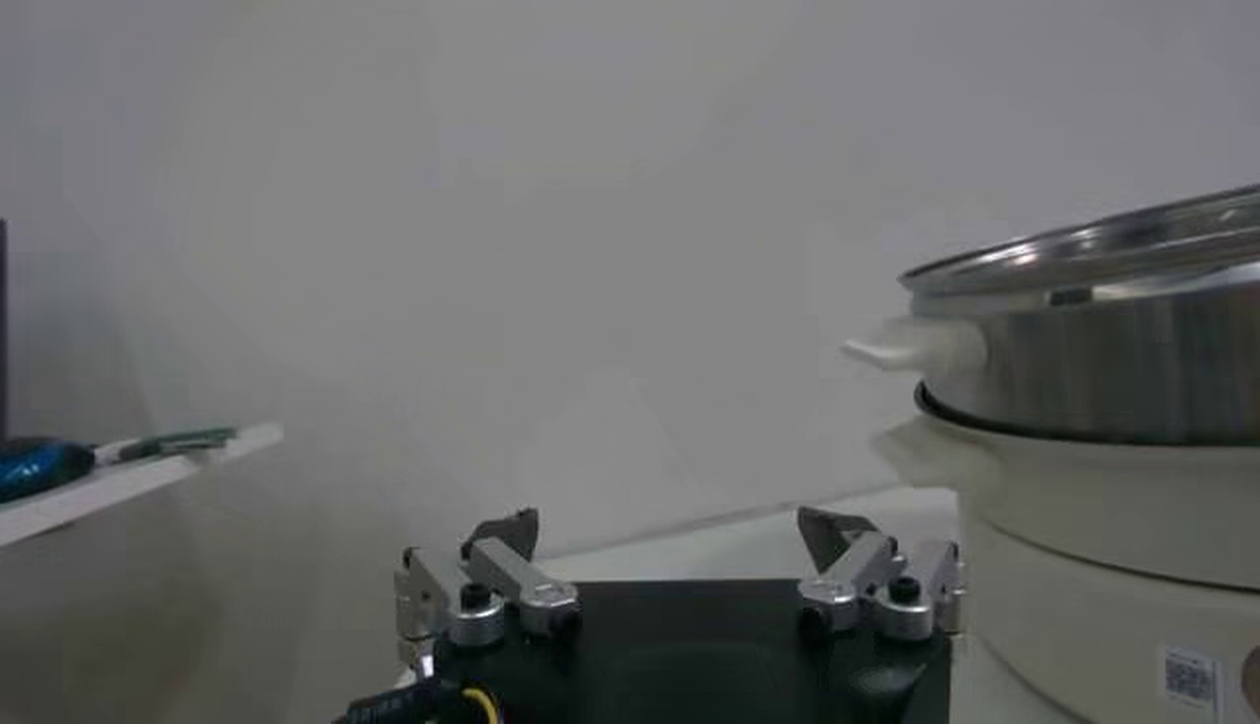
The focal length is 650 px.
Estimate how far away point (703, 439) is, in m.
0.65
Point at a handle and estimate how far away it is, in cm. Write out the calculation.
Location: (938, 347)
Edge pixels: (845, 343), (987, 350)
Size in the image = sqrt((987 - 845)^2 + (350 - 343)^2) = 142 px
Physical size: about 6.9 cm
Distance from the camera = focal length * physical size / size in the image = 650 * 6.9 / 142 = 31.6 cm
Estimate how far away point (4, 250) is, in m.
0.64
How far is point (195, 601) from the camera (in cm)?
71.4
